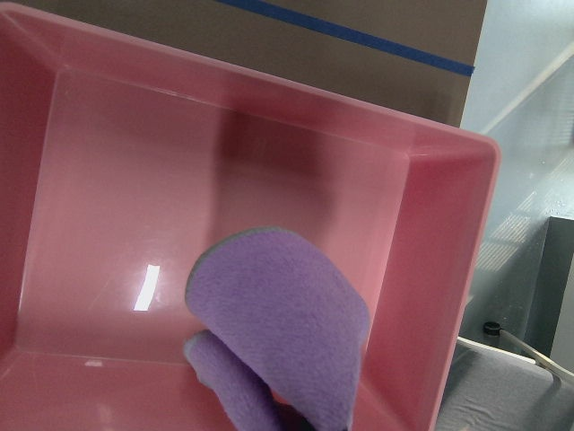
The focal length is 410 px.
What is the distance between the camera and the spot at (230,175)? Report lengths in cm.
Approximately 34.8 cm.
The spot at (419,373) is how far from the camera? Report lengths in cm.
About 33.8 cm from the camera.
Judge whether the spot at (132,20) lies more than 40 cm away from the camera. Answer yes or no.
No
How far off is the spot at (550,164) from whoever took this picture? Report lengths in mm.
1471 mm or so.
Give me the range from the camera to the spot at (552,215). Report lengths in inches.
59.1 in.
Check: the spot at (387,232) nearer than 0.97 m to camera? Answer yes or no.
Yes
